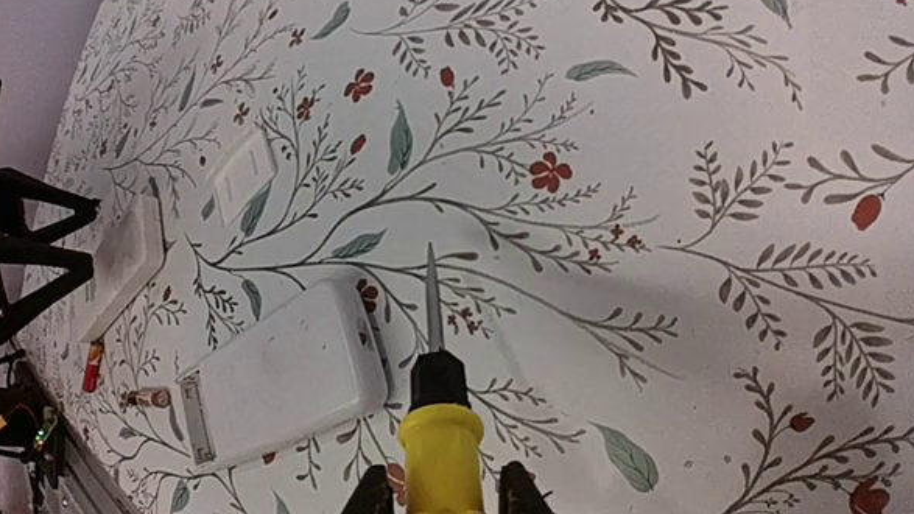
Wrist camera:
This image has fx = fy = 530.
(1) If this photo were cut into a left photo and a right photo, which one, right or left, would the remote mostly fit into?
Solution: Left.
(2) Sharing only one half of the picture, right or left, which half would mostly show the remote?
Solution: Left.
